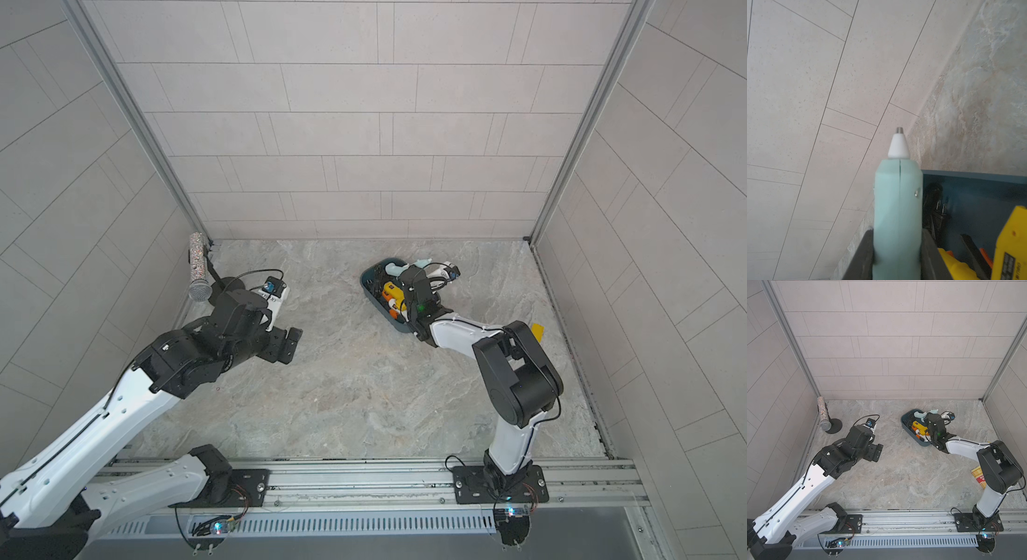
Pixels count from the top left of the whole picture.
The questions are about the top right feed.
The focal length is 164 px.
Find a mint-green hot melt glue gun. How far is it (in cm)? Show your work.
Location: (898, 196)
Endpoints: (873, 203), (922, 204)
Size in the image = sqrt((922 - 873)^2 + (204 - 203)^2) = 49 px
Actual size: about 2.2 cm
Depth = focal length * actual size / size in the image = 164 * 2.2 / 49 = 7.4 cm
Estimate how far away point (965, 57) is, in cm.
30.3
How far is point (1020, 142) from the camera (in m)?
0.193
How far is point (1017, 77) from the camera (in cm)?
21.3
